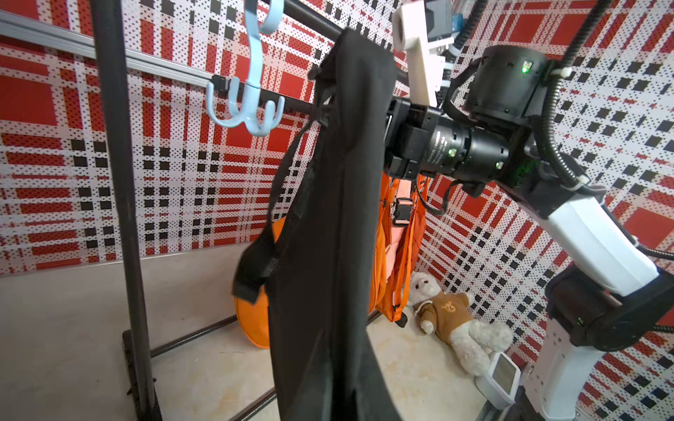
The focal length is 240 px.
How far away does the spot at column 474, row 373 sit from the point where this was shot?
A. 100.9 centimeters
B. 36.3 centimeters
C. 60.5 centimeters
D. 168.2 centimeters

C

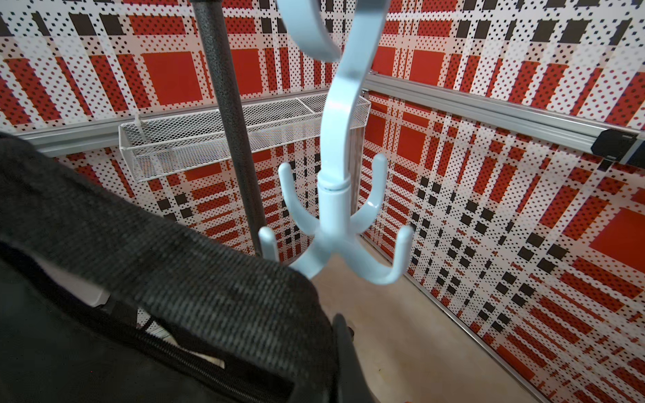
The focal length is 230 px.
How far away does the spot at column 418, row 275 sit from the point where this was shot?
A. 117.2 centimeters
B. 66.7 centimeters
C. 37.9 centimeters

B

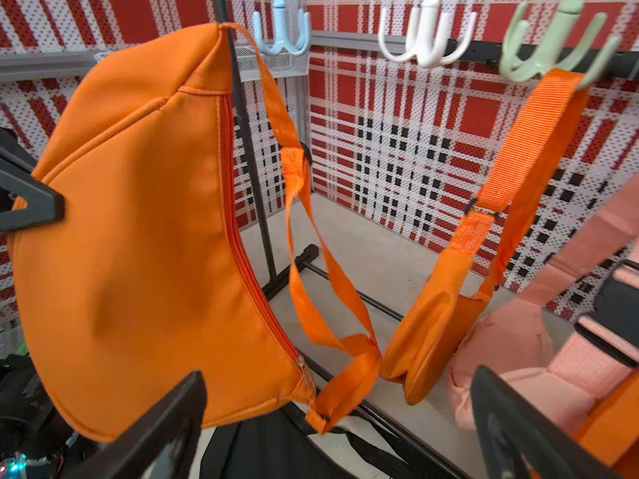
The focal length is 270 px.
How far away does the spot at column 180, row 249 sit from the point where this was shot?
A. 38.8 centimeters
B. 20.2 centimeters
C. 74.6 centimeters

B

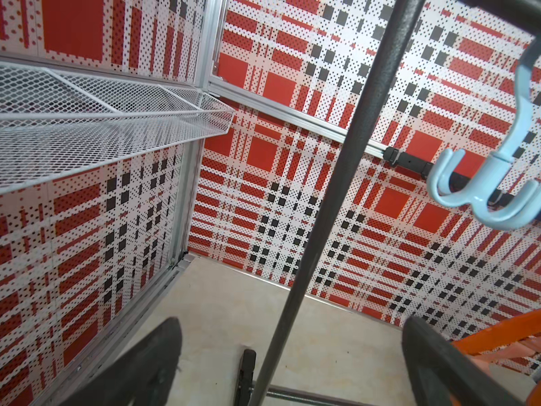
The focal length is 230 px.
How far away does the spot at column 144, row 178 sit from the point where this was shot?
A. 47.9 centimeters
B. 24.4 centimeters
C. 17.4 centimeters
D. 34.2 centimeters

A

